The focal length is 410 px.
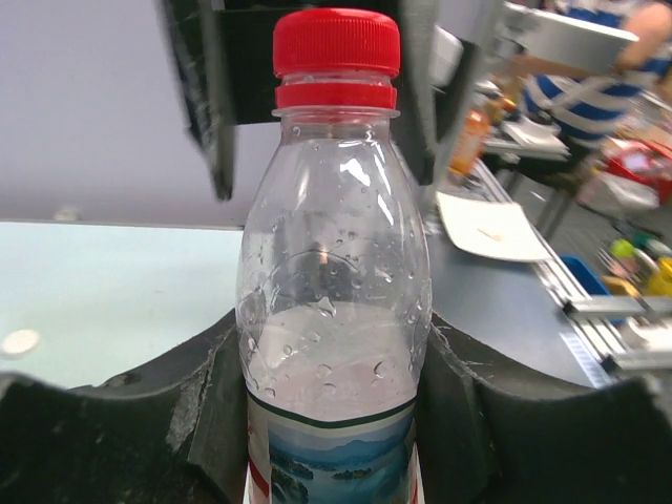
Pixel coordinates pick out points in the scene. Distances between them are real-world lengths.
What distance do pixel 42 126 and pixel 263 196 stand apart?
2.573ft

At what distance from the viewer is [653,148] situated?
10.317ft

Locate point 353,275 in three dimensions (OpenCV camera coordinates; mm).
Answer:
(3, 5, 98)

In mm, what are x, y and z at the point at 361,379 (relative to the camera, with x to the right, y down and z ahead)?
(5, 30, 99)

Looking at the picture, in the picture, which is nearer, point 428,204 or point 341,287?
point 341,287

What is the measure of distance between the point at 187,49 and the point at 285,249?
0.319 feet

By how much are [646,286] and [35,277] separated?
2.61m

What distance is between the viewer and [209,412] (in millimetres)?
82

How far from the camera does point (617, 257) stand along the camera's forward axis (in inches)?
95.23

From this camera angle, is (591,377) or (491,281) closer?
(591,377)

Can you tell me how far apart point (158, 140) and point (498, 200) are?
801mm

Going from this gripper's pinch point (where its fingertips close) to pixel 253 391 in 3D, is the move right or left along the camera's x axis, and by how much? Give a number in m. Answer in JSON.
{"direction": "left", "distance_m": 0.020}

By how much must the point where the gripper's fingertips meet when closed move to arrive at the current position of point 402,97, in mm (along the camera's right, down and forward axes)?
(25, -77, 3)

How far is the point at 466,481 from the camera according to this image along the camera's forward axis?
78mm

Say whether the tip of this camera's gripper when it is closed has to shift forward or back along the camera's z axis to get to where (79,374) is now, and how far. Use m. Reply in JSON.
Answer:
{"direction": "forward", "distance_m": 0.372}

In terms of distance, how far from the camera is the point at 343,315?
9.7 centimetres

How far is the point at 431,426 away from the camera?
104 mm

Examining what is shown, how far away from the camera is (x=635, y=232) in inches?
103.10

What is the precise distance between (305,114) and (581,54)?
1.05 metres

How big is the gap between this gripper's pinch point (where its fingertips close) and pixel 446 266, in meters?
0.70

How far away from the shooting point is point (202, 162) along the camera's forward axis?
77.5 cm

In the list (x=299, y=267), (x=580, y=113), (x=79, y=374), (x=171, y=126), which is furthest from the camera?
(x=580, y=113)

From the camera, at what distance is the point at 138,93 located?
2.232 ft

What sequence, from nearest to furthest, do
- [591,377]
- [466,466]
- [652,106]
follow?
1. [466,466]
2. [591,377]
3. [652,106]

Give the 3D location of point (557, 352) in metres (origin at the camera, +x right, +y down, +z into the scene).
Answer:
(0.366, 0.163, 0.685)

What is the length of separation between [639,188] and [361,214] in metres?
3.61

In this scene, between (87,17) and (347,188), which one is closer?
(347,188)
